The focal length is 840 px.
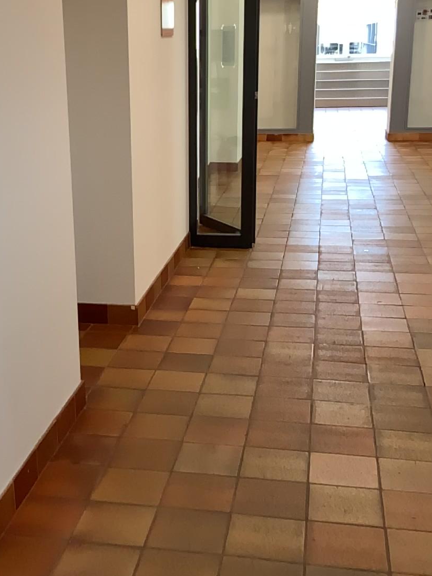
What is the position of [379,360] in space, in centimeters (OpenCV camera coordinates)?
(81, 36, 426)

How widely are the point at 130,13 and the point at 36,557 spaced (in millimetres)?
2944

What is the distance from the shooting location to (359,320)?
4822mm

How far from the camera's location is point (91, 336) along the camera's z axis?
14.8ft

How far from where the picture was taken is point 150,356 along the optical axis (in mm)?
4278

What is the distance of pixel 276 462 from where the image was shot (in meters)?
3.23

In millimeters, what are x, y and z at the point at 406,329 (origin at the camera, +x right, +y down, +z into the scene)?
(1043, 225, 4715)

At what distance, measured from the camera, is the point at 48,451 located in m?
3.27

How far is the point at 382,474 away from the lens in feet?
10.3

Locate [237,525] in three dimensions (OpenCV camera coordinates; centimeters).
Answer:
(7, 79, 282)

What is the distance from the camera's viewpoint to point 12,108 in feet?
9.05

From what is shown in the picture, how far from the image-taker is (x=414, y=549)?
2.69m

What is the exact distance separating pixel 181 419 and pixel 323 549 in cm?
106

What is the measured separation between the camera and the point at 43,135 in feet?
10.2
